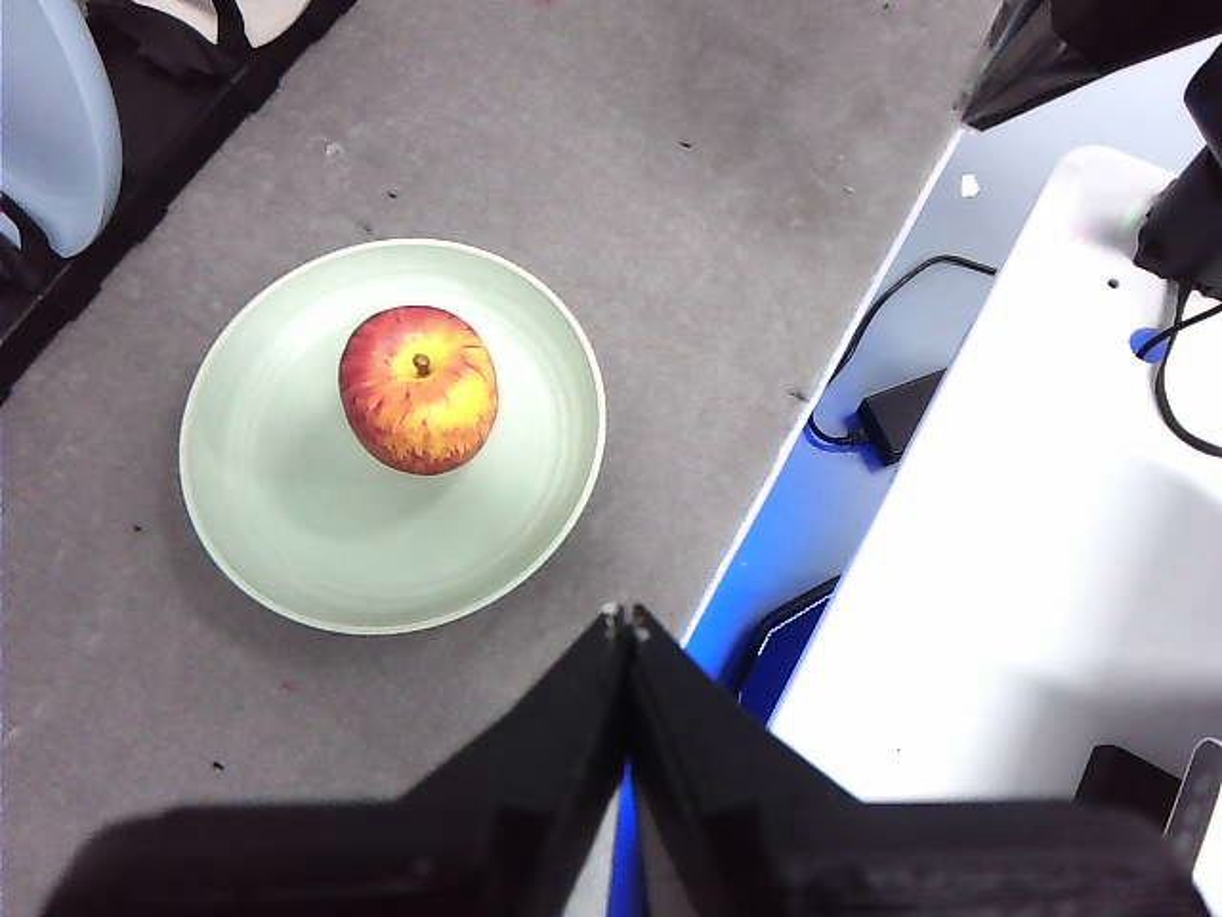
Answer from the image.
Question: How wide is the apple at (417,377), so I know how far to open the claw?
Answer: Roughly 6.8cm.

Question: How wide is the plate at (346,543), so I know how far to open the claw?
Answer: Roughly 19.6cm.

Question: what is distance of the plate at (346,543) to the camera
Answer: Looks like 41.4cm.

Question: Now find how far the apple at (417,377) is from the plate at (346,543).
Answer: approx 9.8cm

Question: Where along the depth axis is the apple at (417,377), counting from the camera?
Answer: Its depth is about 37.0cm.

